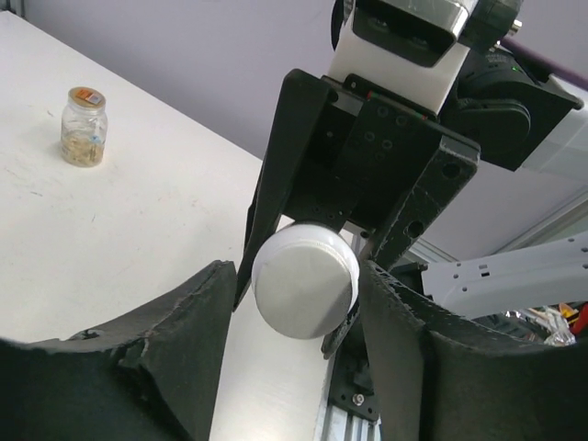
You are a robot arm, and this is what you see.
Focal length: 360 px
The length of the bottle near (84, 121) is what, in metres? 0.102
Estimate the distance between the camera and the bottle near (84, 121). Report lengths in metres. 0.429
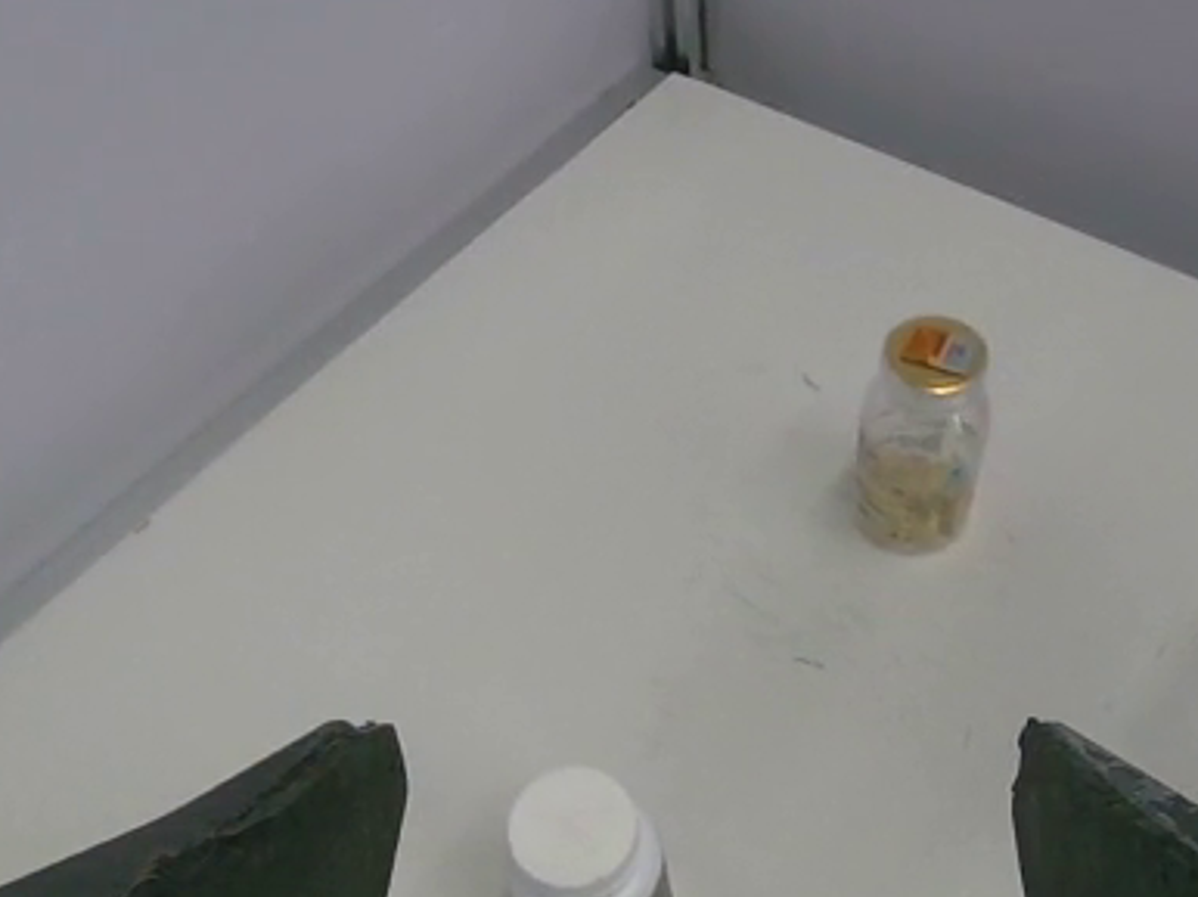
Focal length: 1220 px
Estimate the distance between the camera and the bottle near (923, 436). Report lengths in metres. 0.456
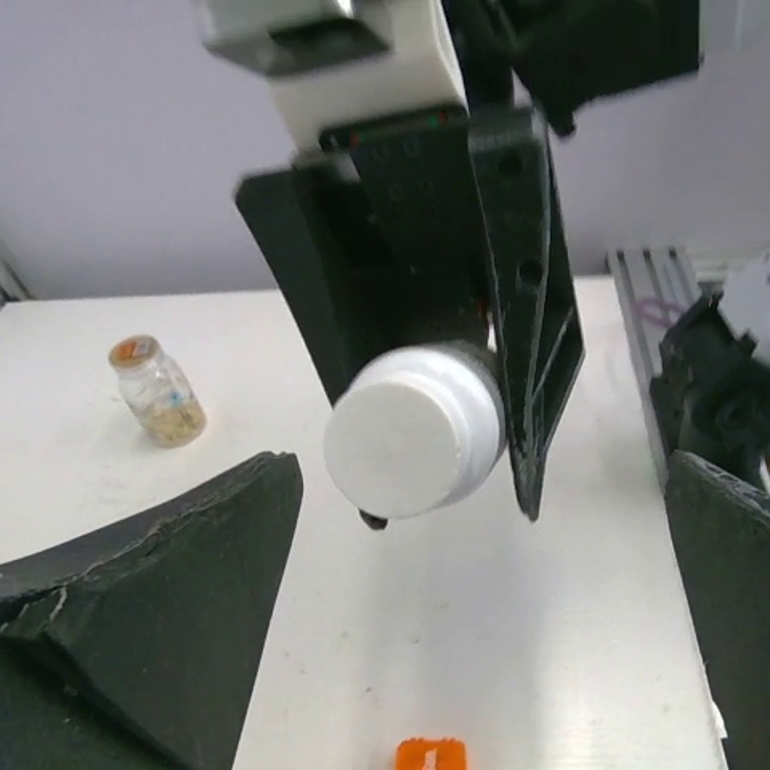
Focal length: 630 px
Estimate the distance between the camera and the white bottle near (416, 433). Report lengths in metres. 0.169
